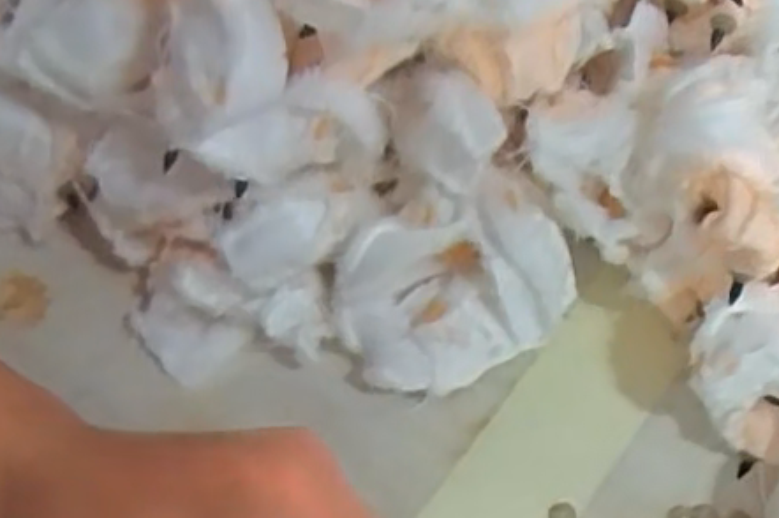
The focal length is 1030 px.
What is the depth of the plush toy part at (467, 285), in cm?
34.0
